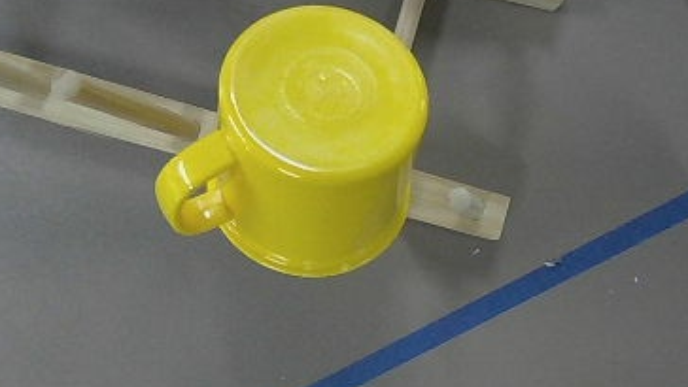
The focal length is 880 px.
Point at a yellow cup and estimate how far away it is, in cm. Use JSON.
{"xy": [299, 174], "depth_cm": 26.4}
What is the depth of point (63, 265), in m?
0.396
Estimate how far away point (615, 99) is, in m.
0.368
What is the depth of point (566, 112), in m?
0.370
